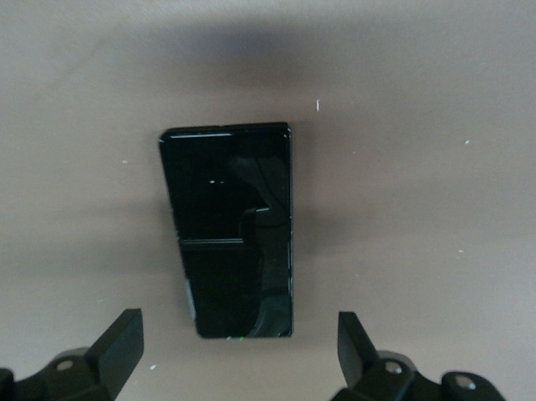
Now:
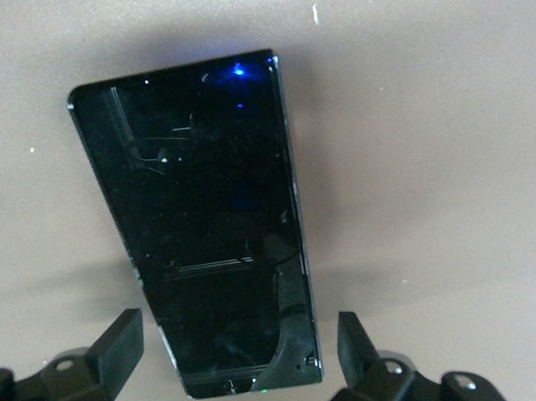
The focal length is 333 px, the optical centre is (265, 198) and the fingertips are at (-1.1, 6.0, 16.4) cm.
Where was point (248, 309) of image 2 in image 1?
[247, 283]
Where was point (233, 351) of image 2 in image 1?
[235, 311]
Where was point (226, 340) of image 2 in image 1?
[231, 301]
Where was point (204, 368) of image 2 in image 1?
[215, 317]
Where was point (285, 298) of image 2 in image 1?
[268, 280]
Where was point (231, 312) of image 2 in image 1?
[237, 282]
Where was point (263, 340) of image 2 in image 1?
[252, 305]
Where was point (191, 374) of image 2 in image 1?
[205, 320]
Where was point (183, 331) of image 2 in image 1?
[203, 290]
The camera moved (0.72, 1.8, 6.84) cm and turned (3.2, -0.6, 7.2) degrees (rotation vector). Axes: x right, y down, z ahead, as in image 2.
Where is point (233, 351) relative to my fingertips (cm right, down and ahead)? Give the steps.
Same point in image 1: (235, 311)
Lens distortion: small
Corrected for the turn = (235, 311) rotated by (-3.2, 0.6, -7.2) degrees = (254, 335)
Disparity in x = 254 - 233 = 21 px
Pixels from centre = 254 - 265 = -11 px
Depth = (focal length · move right - pixels from centre · move ahead) / disparity = (333 · 0.72 - (-11) · 6.84) / 21 = (239.76 - (-75.24)) / 21 = 315 / 21 = 15.0 cm
Right of the camera = (x - centre x) · depth / focal length = (233 - 265) · 15.0 / 333 = -1.4 cm
Down from the camera = (y - centre y) · depth / focal length = (351 - 198) · 15.0 / 333 = 6.9 cm
From the fingertips = (right, down, depth) - fingertips = (-1.4, 6.9, 15.0) - (-1.1, 6.0, 16.4) = (-0.3, 0.9, -1.4) cm
Between the fingers? yes
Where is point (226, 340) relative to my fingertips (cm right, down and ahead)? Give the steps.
Same point in image 1: (231, 301)
Lens distortion: small
Corrected for the turn = (231, 301) rotated by (-3.2, 0.6, -7.2) degrees = (248, 325)
Disparity in x = 248 - 226 = 22 px
Pixels from centre = 248 - 265 = -17 px
Depth = (focal length · move right - pixels from centre · move ahead) / disparity = (333 · 0.72 - (-17) · 6.84) / 22 = (239.76 - (-116.28)) / 22 = 356.04 / 22 = 16.2 cm
Right of the camera = (x - centre x) · depth / focal length = (226 - 265) · 16.2 / 333 = -1.9 cm
Down from the camera = (y - centre y) · depth / focal length = (340 - 198) · 16.2 / 333 = 6.9 cm
From the fingertips = (right, down, depth) - fingertips = (-1.9, 6.9, 16.2) - (-1.1, 6.0, 16.4) = (-0.8, 0.9, -0.2) cm
Between the fingers? yes
